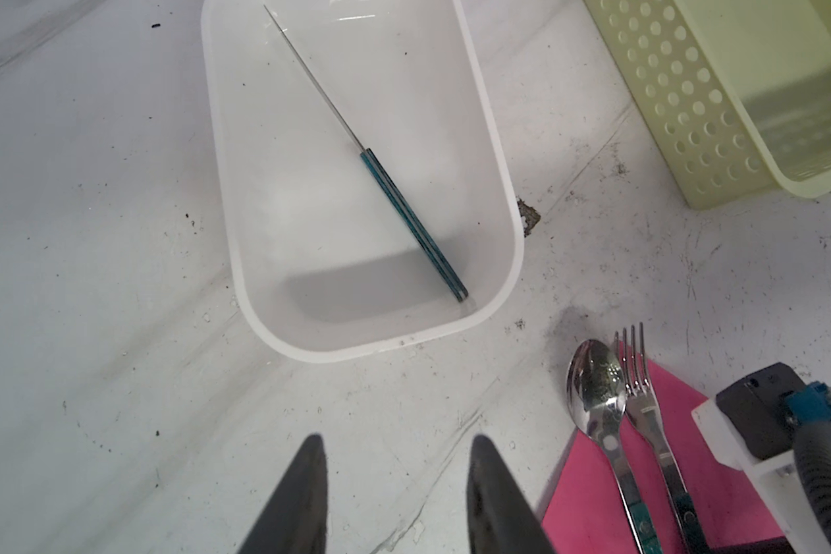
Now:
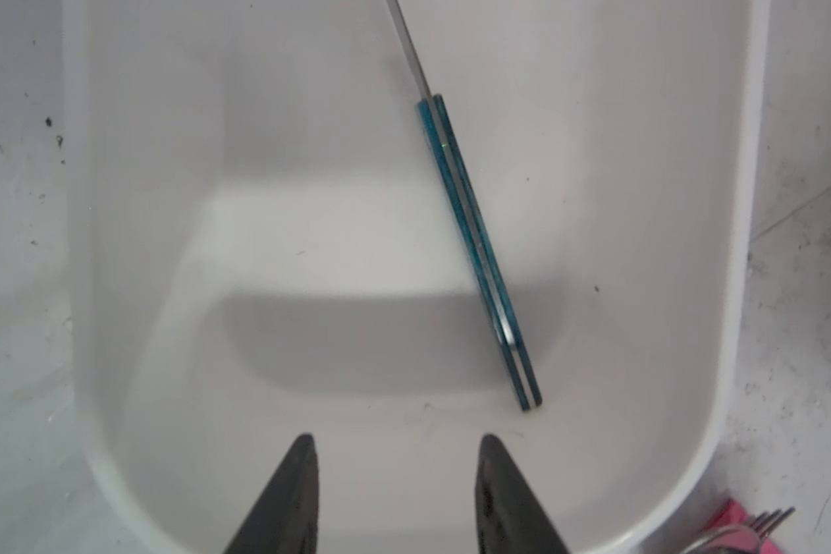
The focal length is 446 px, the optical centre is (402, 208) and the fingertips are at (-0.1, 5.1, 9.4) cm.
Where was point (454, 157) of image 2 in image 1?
[385, 177]
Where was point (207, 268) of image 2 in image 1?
[275, 265]
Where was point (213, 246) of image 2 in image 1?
[276, 253]
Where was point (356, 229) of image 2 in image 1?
[346, 229]
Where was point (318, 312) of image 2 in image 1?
[335, 277]
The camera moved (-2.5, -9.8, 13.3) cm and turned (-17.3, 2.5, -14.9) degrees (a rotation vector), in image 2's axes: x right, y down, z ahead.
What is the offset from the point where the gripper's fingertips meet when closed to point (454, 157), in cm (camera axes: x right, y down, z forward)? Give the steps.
Same point in image 1: (385, 177)
Lens distortion: small
Without the rotation = (385, 177) rotated by (17.3, -2.5, 14.9) degrees = (391, 29)
Disparity in y = 29 - 157 = -128 px
Pixels from centre = 29 - 208 = -179 px
Depth = (focal length × move down - pixels from centre × move ahead) / disparity = (446 × (-9.8) - (-179) × 13.3) / (-128) = (-4370.8 - (-2380.7)) / (-128) = -1990.1 / (-128) = 15.5 cm
Right of the camera = (x - centre x) × depth / focal length = (454 - 402) × 15.5 / 446 = 1.8 cm
Down from the camera = (y - centre y) × depth / focal length = (157 - 208) × 15.5 / 446 = -1.8 cm
Offset = (right, down, depth) - fingertips = (1.8, -1.8, 15.5) - (-0.1, 5.1, 9.4) = (1.9, -6.9, 6.1) cm
If I closed now, would that point be between the fingertips? no
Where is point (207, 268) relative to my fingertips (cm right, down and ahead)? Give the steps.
Same point in image 1: (275, 265)
Lens distortion: small
Without the rotation = (275, 265) rotated by (17.3, -2.5, 14.9) degrees = (258, 92)
Disparity in y = 92 - 268 = -176 px
Pixels from centre = 92 - 208 = -116 px
Depth = (focal length × move down - pixels from centre × move ahead) / disparity = (446 × (-9.8) - (-116) × 13.3) / (-176) = (-4370.8 - (-1542.8)) / (-176) = -2828 / (-176) = 16.1 cm
Right of the camera ≈ -7.0 cm
Down from the camera ≈ 2.0 cm
Offset = (right, down, depth) - fingertips = (-7.0, 2.0, 16.1) - (-0.1, 5.1, 9.4) = (-6.9, -3.1, 6.7) cm
If I closed now, would that point be between the fingertips? no
